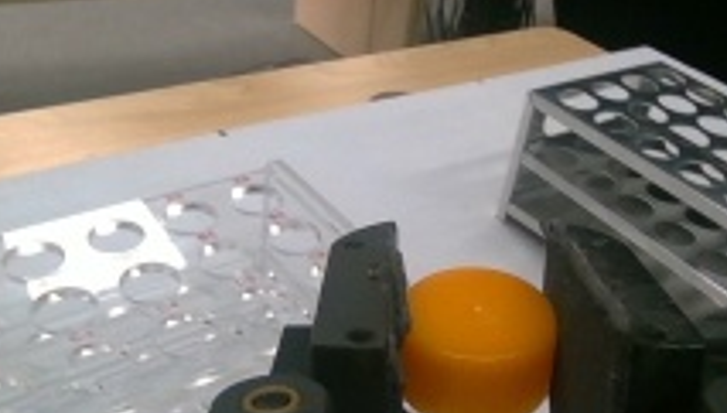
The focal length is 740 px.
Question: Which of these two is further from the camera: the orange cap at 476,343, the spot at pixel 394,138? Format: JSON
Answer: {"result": "spot at pixel 394,138"}

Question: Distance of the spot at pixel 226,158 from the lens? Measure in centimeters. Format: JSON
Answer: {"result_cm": 40.5}

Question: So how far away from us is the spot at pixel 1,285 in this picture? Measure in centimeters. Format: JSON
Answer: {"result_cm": 20.2}

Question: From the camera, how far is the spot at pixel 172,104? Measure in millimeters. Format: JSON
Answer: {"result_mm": 491}

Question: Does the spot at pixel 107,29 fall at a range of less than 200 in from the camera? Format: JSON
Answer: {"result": true}

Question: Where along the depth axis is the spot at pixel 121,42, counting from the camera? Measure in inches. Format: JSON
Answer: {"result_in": 84.3}

